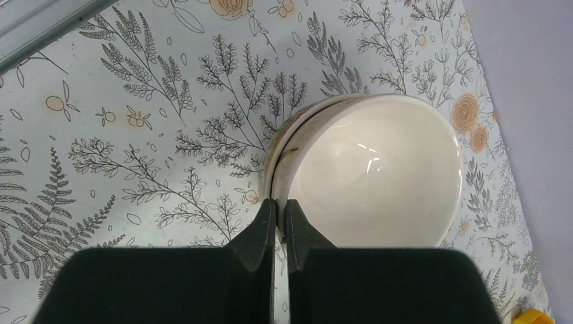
Q: Which direction, left or right, aligns the end effector with the floral cloth at (x=146, y=106)?
A: left
Q: I need to center on the cream bowl at (x=369, y=169). Shift left or right?
A: right
Q: What's the forward offset of the floral cloth at (x=146, y=106) from the fingertips along the tool axis? [millimetres]
A: about 65 mm
Q: What is the depth gap between the gripper fingertips and the cream bowl at (x=369, y=169), along the approach direction only? [millimetres]
A: about 45 mm
